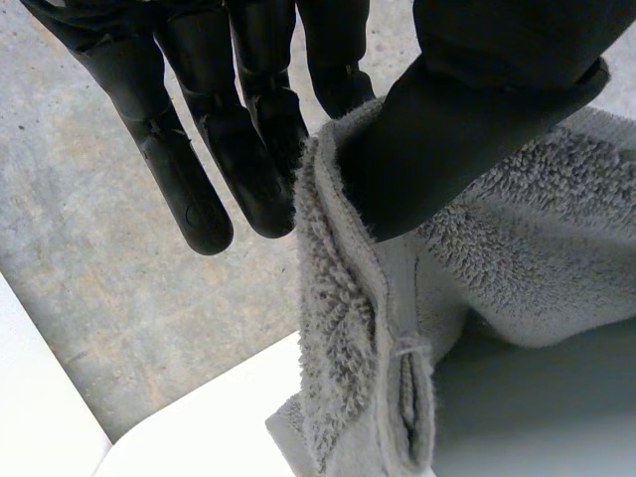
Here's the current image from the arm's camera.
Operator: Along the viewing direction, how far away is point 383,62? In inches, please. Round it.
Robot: about 26 inches
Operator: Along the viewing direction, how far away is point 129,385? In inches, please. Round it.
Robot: about 24 inches
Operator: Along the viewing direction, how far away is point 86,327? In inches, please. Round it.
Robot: about 23 inches
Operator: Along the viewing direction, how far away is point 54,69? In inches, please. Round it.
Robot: about 22 inches
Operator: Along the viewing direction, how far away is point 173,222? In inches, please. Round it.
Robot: about 24 inches
